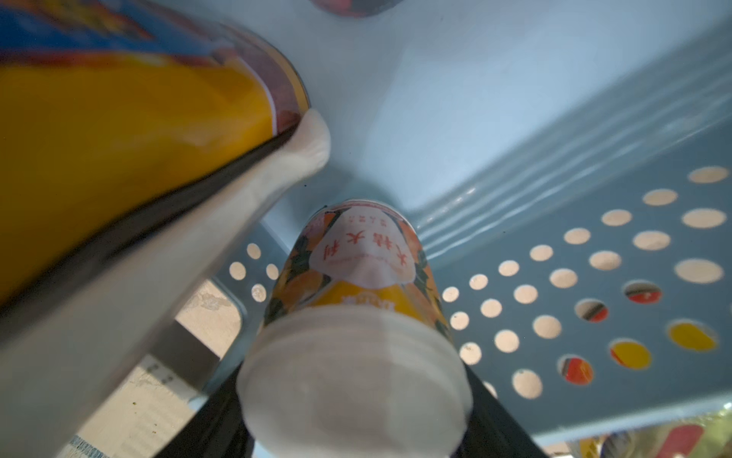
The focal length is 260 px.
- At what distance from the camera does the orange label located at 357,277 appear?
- The estimated depth of the orange label located at 357,277 from the camera is 70 mm.
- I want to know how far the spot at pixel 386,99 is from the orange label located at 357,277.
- The spot at pixel 386,99 and the orange label located at 357,277 sit about 82 mm from each other.
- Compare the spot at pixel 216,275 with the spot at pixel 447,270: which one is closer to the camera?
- Of the spot at pixel 216,275 and the spot at pixel 447,270, the lower depth value goes to the spot at pixel 216,275.
